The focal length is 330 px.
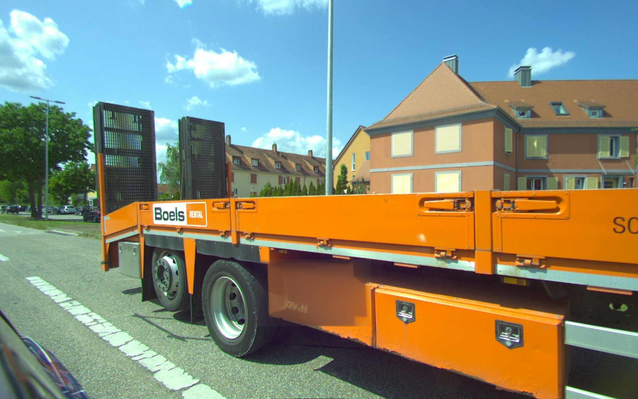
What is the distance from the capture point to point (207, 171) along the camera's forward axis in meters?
7.00

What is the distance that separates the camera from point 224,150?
734 cm

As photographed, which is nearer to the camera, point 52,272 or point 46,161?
point 52,272

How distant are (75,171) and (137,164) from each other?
222 ft

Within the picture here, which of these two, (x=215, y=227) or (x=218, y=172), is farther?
(x=218, y=172)

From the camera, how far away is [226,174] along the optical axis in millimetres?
7238

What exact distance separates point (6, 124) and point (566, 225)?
38.4 metres

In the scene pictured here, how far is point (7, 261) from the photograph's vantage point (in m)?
9.14

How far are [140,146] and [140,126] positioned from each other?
0.34m

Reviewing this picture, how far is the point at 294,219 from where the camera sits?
2.54 metres

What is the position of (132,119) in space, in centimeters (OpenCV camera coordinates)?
(-324, -136, 591)

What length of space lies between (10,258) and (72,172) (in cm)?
6098

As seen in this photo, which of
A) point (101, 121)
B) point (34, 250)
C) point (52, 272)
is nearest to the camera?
point (101, 121)

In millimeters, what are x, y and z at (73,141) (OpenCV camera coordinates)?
(-22191, -5135, 30582)

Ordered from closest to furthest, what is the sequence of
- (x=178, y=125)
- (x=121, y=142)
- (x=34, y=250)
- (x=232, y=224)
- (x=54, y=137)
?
(x=232, y=224) < (x=121, y=142) < (x=178, y=125) < (x=34, y=250) < (x=54, y=137)

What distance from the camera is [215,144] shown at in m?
7.16

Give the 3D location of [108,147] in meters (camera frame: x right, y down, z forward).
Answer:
(-3.54, -0.86, 5.71)

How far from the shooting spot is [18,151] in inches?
1063

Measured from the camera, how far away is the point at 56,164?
3137 cm

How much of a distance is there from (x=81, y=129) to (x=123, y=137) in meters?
31.9

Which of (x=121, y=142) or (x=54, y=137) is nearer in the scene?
(x=121, y=142)

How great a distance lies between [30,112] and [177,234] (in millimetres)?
35035

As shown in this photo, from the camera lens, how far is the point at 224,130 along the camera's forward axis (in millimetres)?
7256
